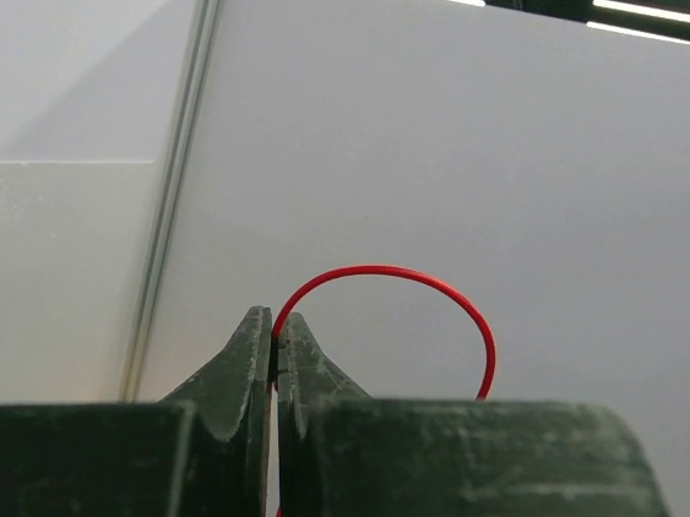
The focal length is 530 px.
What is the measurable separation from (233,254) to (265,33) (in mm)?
375

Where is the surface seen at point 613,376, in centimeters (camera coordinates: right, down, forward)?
(35.9, 16.0, 76.0)

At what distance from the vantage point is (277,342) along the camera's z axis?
0.380 ft

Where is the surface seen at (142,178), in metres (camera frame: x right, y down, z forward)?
(-0.348, -0.138, 0.875)

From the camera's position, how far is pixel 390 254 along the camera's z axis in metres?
0.838

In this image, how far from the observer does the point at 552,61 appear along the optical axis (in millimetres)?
731

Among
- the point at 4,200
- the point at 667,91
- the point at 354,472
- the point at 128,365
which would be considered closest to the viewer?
the point at 354,472

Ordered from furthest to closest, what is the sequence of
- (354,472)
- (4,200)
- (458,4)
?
(458,4)
(4,200)
(354,472)

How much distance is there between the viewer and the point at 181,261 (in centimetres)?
97.0

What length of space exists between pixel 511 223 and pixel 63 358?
74.2cm

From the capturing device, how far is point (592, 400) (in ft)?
2.533

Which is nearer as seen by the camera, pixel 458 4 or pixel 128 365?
pixel 458 4

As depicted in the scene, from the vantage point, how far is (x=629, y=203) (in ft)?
2.385

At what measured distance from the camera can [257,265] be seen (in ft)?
3.008

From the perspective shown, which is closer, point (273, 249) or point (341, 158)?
point (341, 158)

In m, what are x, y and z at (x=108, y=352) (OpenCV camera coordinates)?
(-0.449, 0.178, 0.957)

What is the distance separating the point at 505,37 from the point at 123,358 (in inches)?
34.13

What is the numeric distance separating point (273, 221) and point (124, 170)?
0.260 meters

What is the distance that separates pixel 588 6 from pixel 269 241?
156.69 inches

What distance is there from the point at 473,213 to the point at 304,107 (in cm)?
31.2

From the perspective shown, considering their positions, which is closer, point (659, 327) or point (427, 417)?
point (427, 417)

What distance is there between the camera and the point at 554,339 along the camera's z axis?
0.778 m

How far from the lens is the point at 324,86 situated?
83.2cm
